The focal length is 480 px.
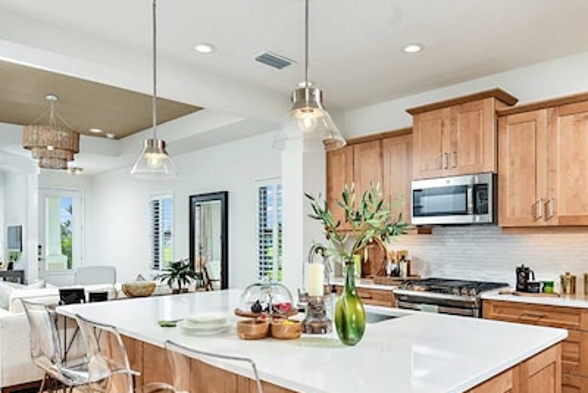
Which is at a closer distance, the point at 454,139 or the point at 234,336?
the point at 234,336

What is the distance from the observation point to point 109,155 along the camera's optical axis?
28.1 ft

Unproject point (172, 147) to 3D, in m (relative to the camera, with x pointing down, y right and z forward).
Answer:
(-0.72, -1.85, 7.54)

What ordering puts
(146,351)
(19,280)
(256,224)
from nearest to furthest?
(146,351)
(256,224)
(19,280)

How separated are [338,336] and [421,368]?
469 millimetres

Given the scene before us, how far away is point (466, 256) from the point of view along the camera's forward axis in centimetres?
445

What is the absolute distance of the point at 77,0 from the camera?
10.2 ft

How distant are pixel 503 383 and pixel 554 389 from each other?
1.96ft

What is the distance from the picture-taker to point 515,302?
3452 millimetres

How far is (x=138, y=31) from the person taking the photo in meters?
3.52

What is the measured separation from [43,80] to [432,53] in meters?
3.95

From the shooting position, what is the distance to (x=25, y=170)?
860 cm

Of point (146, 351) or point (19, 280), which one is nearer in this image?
point (146, 351)

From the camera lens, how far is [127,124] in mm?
7386

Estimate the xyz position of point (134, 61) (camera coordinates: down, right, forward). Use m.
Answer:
(-1.04, -1.23, 3.88)

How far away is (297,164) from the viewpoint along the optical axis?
5.20 meters

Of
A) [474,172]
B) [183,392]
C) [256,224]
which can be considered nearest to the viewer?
[183,392]

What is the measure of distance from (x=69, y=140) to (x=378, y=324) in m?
4.46

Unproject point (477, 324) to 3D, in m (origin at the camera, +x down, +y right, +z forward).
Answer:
(0.67, 0.96, 2.42)

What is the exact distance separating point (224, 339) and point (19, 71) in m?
4.08

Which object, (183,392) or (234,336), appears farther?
(234,336)

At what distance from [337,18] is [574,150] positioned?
2037 mm

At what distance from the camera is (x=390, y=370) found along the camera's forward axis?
1.60 metres
